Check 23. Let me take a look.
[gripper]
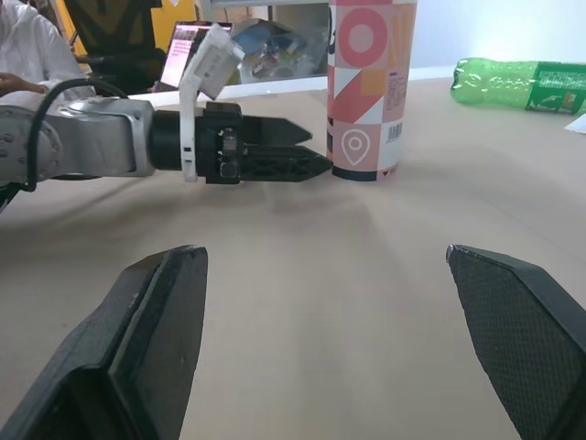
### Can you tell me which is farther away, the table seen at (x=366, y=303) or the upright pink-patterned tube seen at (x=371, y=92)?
the upright pink-patterned tube

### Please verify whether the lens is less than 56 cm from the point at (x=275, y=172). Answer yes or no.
yes

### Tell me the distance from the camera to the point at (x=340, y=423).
14.4 cm

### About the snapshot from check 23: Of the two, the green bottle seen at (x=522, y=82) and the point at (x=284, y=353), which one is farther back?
the green bottle seen at (x=522, y=82)

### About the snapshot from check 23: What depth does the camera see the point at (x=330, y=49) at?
28.1 cm

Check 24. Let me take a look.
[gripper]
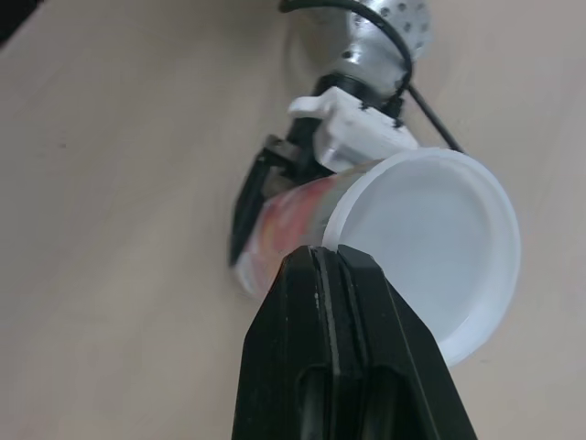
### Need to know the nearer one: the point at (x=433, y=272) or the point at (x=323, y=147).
the point at (x=433, y=272)

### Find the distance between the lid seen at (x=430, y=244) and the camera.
12.1 cm

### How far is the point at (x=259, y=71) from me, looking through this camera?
25.7 cm

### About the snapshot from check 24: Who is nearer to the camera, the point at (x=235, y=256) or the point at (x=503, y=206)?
the point at (x=503, y=206)

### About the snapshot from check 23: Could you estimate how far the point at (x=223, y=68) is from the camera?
26.7 cm

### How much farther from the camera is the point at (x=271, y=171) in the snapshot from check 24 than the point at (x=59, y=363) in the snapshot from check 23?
16.1 cm

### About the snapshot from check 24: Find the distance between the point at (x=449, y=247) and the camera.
12.2 cm

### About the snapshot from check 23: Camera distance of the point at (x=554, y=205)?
28.4 cm

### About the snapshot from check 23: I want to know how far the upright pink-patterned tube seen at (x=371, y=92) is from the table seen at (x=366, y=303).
17.2 cm

